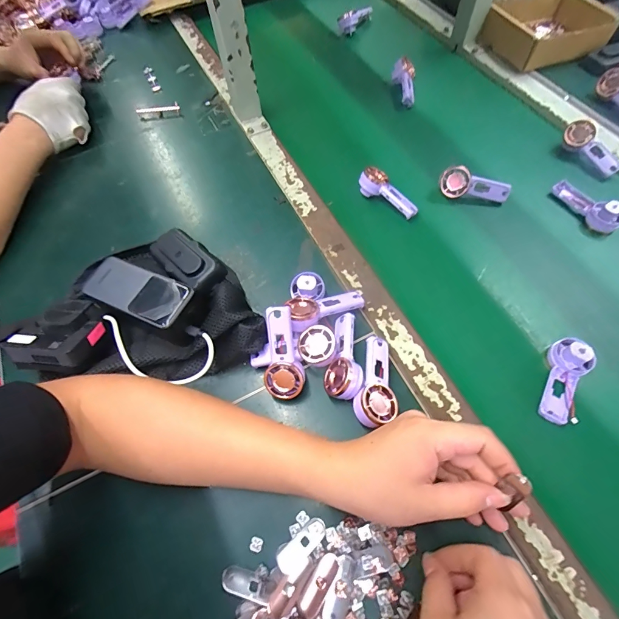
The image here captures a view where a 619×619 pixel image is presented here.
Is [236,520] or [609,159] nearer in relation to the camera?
[236,520]

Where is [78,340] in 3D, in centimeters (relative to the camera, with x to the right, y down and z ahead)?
(-23.5, 3.2, 36.6)

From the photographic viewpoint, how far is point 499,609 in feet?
0.73

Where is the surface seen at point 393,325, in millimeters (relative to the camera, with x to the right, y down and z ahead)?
(97, 18, 414)

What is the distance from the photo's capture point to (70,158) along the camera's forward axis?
550 millimetres

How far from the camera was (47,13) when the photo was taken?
2.358 ft

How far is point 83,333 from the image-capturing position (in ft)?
1.22

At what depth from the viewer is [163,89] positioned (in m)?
0.64

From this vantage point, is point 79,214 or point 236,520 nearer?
point 236,520

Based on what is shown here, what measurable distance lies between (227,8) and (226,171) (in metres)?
0.20

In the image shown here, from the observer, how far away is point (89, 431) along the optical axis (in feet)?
0.98

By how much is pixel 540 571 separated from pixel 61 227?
2.174ft

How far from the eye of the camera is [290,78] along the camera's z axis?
67.4 cm

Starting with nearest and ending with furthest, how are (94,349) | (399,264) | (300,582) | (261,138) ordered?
1. (300,582)
2. (94,349)
3. (399,264)
4. (261,138)

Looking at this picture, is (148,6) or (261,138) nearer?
(261,138)

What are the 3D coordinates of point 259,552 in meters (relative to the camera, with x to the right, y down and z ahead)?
(-0.045, 0.217, 0.321)

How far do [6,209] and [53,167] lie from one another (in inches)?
3.81

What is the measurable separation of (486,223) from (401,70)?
32.2cm

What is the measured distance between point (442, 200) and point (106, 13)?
2.503 ft

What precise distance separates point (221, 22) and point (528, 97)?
492 mm

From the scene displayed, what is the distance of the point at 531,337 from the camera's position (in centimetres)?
40.6

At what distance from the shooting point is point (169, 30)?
2.356ft

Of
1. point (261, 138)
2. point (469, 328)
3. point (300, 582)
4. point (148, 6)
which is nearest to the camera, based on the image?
point (300, 582)
